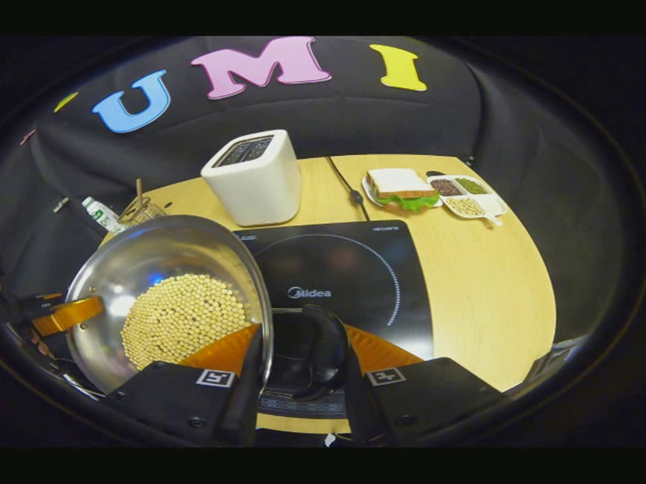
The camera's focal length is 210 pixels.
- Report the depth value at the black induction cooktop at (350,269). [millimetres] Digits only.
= 241
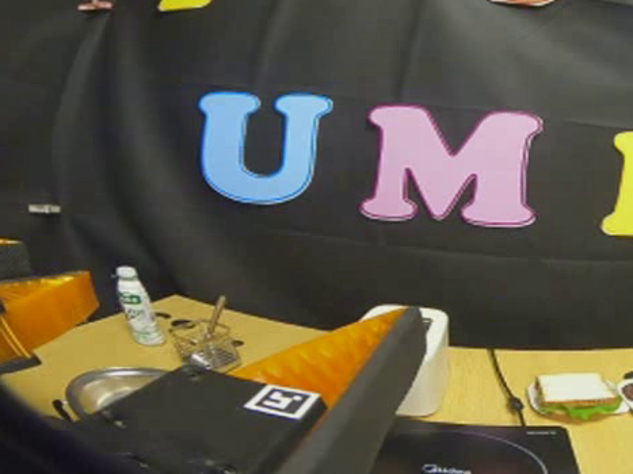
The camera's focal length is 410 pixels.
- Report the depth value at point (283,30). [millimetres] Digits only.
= 884
